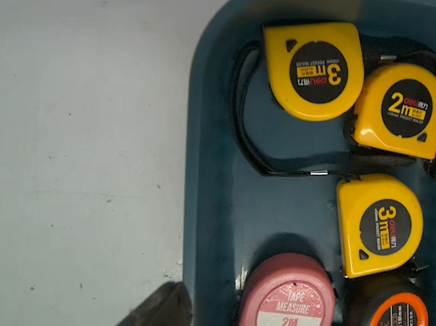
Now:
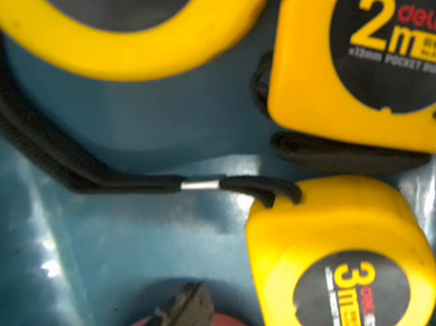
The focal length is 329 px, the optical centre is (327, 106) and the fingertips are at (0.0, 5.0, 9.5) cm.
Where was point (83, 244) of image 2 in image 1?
[249, 208]
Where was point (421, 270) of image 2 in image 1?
[415, 211]
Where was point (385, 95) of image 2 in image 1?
[399, 130]
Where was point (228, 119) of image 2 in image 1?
[326, 147]
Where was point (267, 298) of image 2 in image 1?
[346, 226]
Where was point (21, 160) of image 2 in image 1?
[236, 162]
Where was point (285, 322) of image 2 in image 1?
[355, 240]
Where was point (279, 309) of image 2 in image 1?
[353, 232]
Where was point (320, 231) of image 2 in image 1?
[372, 190]
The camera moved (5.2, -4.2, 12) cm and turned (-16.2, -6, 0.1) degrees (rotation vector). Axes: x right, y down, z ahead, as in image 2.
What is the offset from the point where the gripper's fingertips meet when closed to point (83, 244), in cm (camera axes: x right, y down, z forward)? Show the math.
Same point in image 1: (249, 208)
Lens distortion: small
With the camera's turn undone = (249, 208) rotated by (16.2, 6, -0.1) degrees = (288, 111)
Shift in x = 288 - 83 = 205 px
Pixels from centre = 288 - 327 = -39 px
Depth = (focal length × move right - pixels from centre × move ahead) / shift = (329 × 5.2 - (-39) × 12) / 205 = (1710.8 - (-468)) / 205 = 2178.8 / 205 = 10.6 cm
Right of the camera ≈ -7.9 cm
Down from the camera ≈ 4.2 cm
Offset = (right, down, depth) - fingertips = (-7.9, 4.2, 10.6) - (0.0, 5.0, 9.5) = (-7.9, -0.8, 1.1) cm
Would the fingertips close on that exact spot? no
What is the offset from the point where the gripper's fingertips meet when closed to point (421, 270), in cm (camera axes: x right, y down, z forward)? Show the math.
Same point in image 1: (415, 211)
Lens distortion: small
With the camera's turn undone = (415, 211) rotated by (16.2, 6, -0.1) degrees = (448, 116)
Shift in y = 116 - 270 = -154 px
Pixels from centre = 116 - 106 = 10 px
Depth = (focal length × move down - pixels from centre × move ahead) / shift = (329 × (-4.2) - 10 × 12) / (-154) = (-1381.8 - 120) / (-154) = -1501.8 / (-154) = 9.8 cm
Right of the camera ≈ 2.8 cm
Down from the camera ≈ 4.5 cm
Offset = (right, down, depth) - fingertips = (2.8, 4.5, 9.8) - (0.0, 5.0, 9.5) = (2.8, -0.5, 0.3) cm
Would the fingertips close on that exact spot? maybe
